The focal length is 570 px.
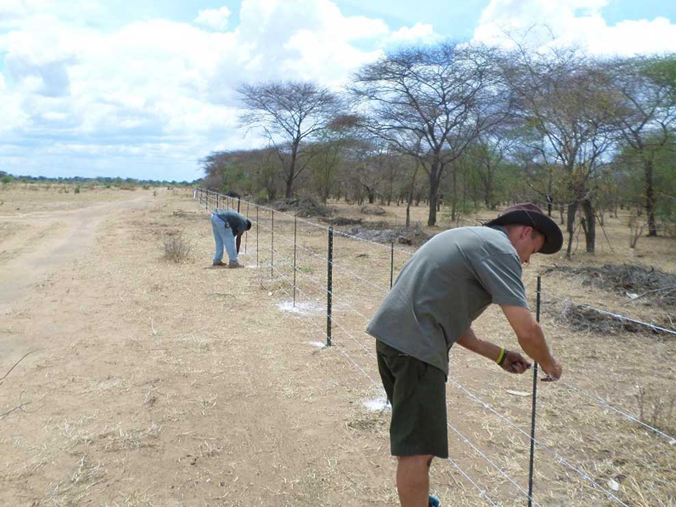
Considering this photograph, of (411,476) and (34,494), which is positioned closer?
(411,476)

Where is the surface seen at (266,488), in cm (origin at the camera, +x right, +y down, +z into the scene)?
(-41, 134, 328)

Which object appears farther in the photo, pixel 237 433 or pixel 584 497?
pixel 237 433

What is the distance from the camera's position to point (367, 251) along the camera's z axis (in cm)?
1389

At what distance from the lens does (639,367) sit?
5.57m

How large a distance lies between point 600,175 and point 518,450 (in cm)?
1181

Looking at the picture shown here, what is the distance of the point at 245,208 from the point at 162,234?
14906mm

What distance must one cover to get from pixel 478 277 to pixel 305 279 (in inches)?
301

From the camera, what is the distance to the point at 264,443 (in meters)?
3.85

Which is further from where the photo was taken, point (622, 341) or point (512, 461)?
point (622, 341)

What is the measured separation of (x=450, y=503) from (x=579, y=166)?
464 inches

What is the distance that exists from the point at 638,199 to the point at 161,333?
52.3ft

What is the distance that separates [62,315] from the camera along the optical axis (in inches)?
284

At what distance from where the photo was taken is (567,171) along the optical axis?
43.9ft

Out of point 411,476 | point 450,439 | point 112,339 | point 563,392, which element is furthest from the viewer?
point 112,339

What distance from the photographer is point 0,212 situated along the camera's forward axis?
85.0ft

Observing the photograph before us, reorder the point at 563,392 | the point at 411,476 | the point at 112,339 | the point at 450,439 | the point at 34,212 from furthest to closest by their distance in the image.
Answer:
1. the point at 34,212
2. the point at 112,339
3. the point at 563,392
4. the point at 450,439
5. the point at 411,476

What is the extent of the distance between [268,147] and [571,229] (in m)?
26.6

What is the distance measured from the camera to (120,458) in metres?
3.58

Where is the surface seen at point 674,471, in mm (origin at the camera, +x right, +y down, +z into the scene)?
(2036, 1318, 3402)

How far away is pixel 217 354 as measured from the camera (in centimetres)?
570

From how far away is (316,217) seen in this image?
979 inches

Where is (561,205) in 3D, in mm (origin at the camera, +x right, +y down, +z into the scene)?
(5368, -1156, 13637)
